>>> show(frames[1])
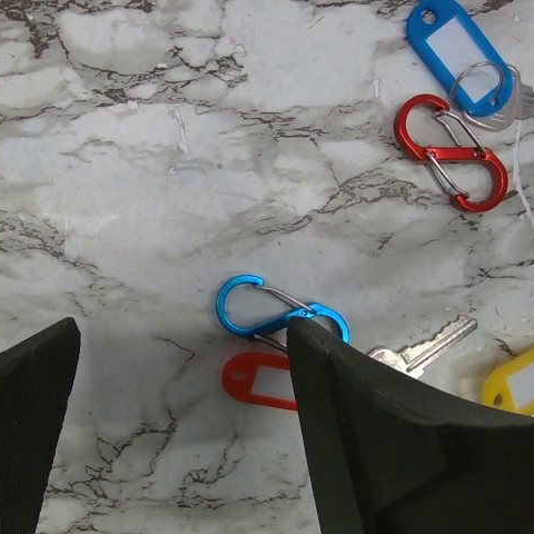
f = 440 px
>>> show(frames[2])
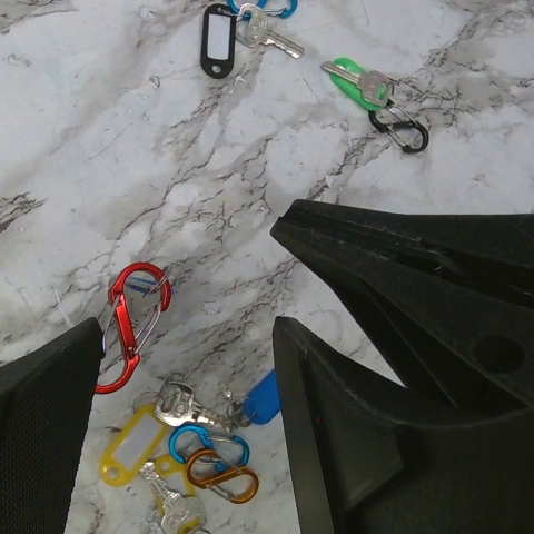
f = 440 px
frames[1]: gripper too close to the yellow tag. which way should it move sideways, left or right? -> Left.
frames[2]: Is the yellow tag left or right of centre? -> Left.
